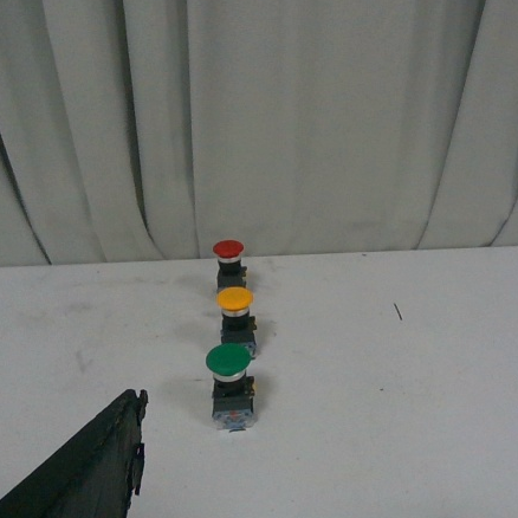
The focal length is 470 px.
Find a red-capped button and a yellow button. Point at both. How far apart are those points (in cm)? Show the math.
Red-capped button: at (227, 250), depth ≈ 57.6 cm
Yellow button: at (233, 298), depth ≈ 47.8 cm
Gap in the image plane ≈ 5.9 cm
Depth gap = 57.6 − 47.8 = 9.8 cm
Straight-line distance = √(gap in the image plane² + depth gap²) = √(5.9² + 9.8²) = 11.4 cm
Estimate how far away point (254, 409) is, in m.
0.45
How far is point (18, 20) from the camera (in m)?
0.52
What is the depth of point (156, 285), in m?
0.65
